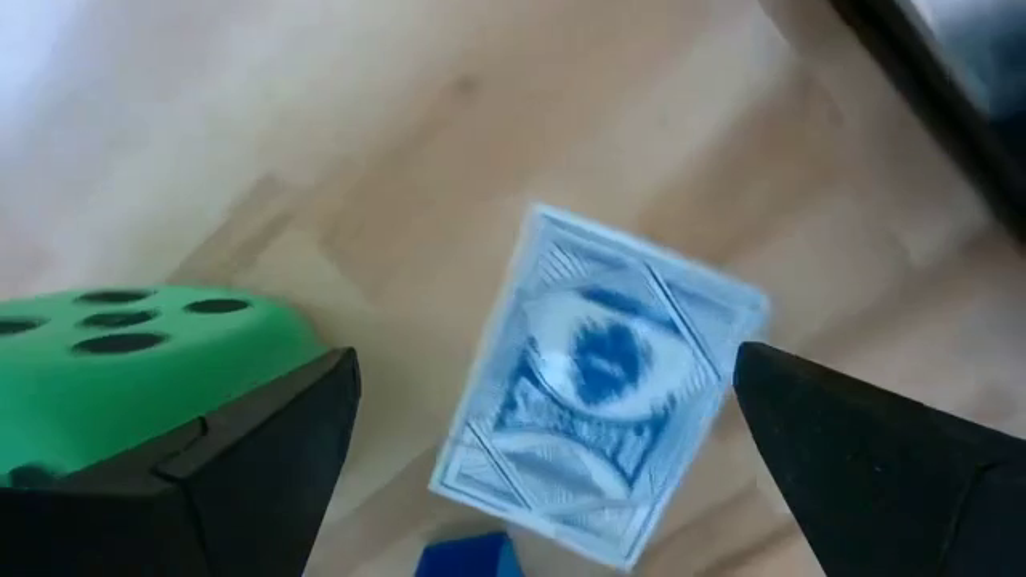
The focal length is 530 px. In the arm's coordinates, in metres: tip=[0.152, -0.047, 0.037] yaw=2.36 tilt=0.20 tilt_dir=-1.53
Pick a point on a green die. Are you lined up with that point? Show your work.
Green die: pixel (137, 359)
Spot straight below the gripper: (568, 327)
Offset right in the picture ≈ -0.086 m
Offset up in the picture ≈ 0.004 m
Picture right, in the arm's axes = (cos(yaw), sin(yaw)) = (cos(2.36), sin(2.36)) = (-0.710, 0.704)
Picture up, in the arm's axes = (-sin(yaw), cos(yaw)) = (-0.704, -0.710)
Move = offset right * picture right + offset up * picture up = -0.086 * (-0.710, 0.704) + 0.004 * (-0.704, -0.710) = (0.058, -0.063) m
New position = tip + move = (0.152, -0.047) + (0.058, -0.063) = (0.210, -0.110) m
Distance to move = sqrt(0.058^2 + (-0.063)^2) = 0.086 m
Lined up (within 0.02 m)? 0.086 >= 0.02, so no
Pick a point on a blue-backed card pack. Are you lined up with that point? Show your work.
Blue-backed card pack: pixel (597, 382)
Spot straight below the gripper: (568, 327)
Offset right in the picture ≈ 0.008 m
Offset up in the picture ≈ -0.015 m
Picture right, in the arm's axes = (cos(yaw), sin(yaw)) = (cos(2.36), sin(2.36)) = (-0.710, 0.704)
Picture up, in the arm's axes = (-sin(yaw), cos(yaw)) = (-0.704, -0.710)
Move = offset right * picture right + offset up * picture up = 0.008 * (-0.710, 0.704) + (-0.015) * (-0.704, -0.710) = (0.005, 0.016) m
New position = tip + move = (0.152, -0.047) + (0.005, 0.016) = (0.157, -0.031) m
Distance to move = sqrt(0.005^2 + 0.016^2) = 0.017 m
Lined up (within 0.02 m)? 0.017 < 0.02, so yes
